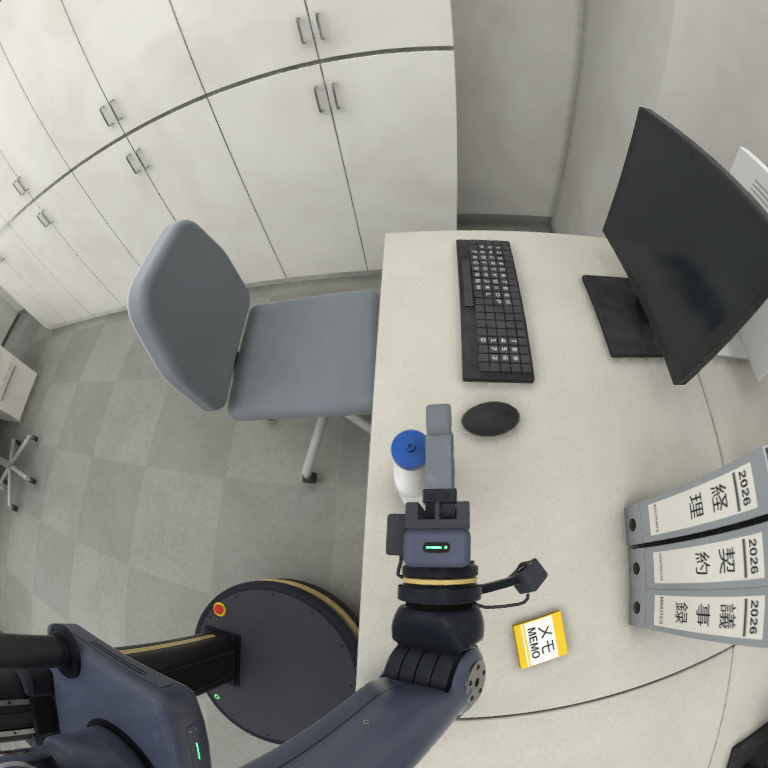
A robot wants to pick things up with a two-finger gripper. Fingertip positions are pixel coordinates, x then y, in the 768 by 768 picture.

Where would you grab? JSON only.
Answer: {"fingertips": [[482, 398], [491, 444]]}

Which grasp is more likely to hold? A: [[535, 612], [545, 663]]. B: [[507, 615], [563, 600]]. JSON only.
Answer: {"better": "A", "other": "misses"}

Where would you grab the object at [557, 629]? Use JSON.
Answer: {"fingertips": [[510, 647], [566, 629]]}

